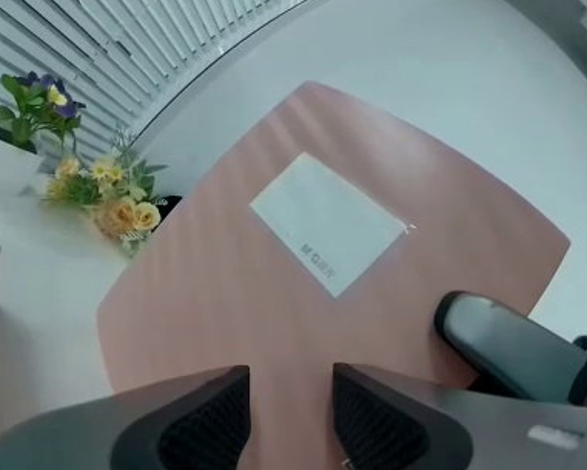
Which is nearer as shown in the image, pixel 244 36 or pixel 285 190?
pixel 285 190

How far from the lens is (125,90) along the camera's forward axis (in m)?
0.33

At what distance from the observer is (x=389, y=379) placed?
0.255 ft

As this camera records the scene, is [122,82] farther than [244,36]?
No

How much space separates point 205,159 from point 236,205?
0.48 metres

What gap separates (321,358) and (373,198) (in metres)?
0.09

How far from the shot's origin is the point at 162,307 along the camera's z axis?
0.16 metres

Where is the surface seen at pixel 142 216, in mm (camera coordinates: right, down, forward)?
(-216, -28, 303)

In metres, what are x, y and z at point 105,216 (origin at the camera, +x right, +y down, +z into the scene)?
(-0.279, -0.030, 0.294)

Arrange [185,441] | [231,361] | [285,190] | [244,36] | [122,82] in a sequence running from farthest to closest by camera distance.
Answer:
[244,36]
[122,82]
[285,190]
[231,361]
[185,441]

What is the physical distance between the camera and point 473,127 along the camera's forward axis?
608 millimetres

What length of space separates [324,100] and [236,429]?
0.734 ft

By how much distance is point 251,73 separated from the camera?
0.46m

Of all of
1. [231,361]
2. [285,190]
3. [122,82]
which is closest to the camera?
[231,361]

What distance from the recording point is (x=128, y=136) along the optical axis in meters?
0.38

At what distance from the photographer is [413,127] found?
138 mm

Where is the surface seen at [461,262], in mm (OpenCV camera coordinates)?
(83, 13, 99)

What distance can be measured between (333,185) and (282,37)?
49.8 cm

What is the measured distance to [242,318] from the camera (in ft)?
0.44

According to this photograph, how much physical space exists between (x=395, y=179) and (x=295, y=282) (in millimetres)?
84

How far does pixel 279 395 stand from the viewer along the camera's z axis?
0.357ft

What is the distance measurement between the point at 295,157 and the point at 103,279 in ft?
0.92
